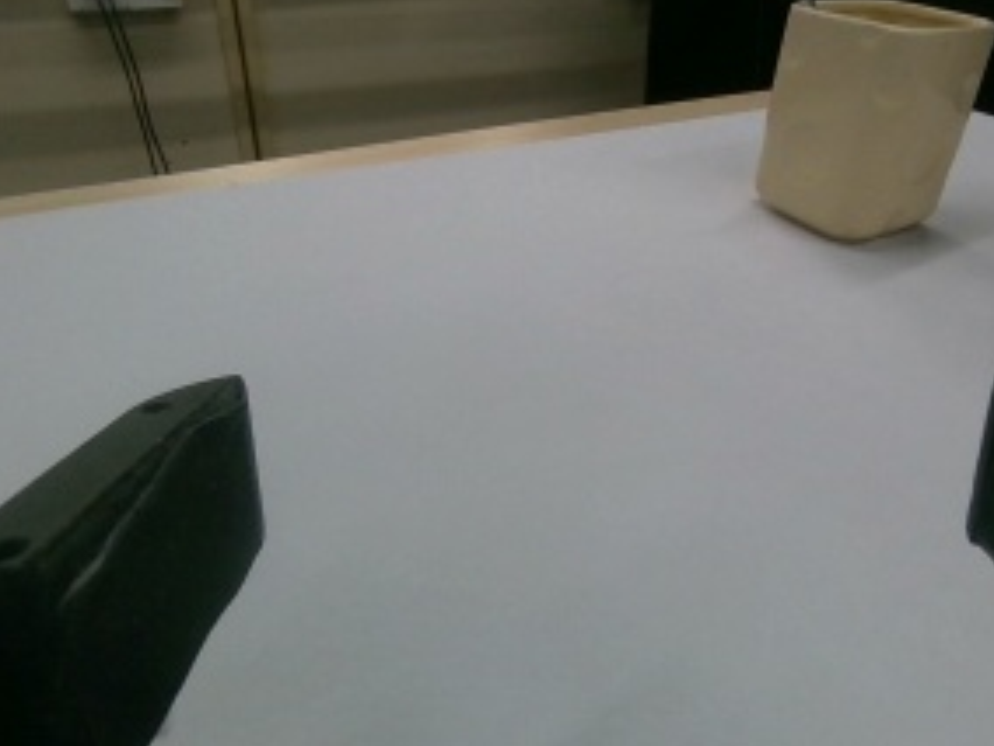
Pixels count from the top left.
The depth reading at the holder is 36 cm.
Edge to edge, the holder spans 10 cm.
